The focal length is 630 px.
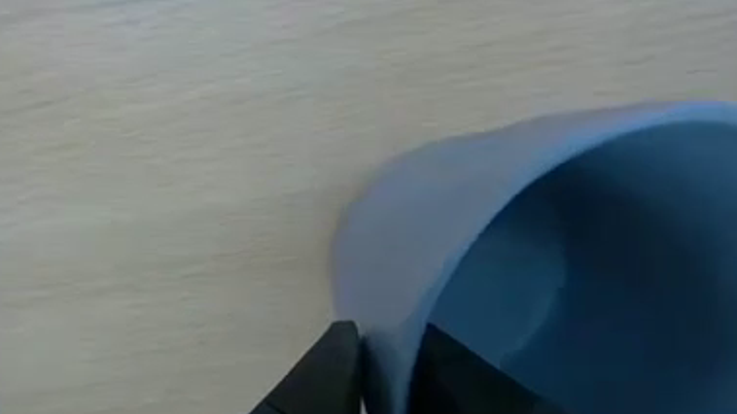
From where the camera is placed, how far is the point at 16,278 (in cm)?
19.6

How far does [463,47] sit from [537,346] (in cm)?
10.6

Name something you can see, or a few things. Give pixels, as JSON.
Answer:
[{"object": "blue-grey mug", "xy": [450, 214]}]

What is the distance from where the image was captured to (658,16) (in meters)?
0.24

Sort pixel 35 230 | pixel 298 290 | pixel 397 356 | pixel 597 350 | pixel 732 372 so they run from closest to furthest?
pixel 397 356
pixel 732 372
pixel 597 350
pixel 35 230
pixel 298 290

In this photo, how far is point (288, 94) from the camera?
8.27 inches

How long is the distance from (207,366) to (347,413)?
6.19 inches

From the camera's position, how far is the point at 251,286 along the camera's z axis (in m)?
0.22

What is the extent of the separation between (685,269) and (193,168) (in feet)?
0.47

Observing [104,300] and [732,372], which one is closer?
[732,372]

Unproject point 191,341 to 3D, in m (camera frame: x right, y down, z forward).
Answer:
(-0.062, 0.047, 0.213)

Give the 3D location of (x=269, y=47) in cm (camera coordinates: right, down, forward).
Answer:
(-3.3, -5.2, 20.7)

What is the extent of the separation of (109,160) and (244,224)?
48 millimetres

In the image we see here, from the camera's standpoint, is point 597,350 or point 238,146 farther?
point 238,146

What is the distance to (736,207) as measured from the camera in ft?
0.42

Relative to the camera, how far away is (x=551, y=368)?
6.49 inches

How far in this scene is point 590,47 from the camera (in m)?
0.23

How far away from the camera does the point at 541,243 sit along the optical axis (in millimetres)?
174
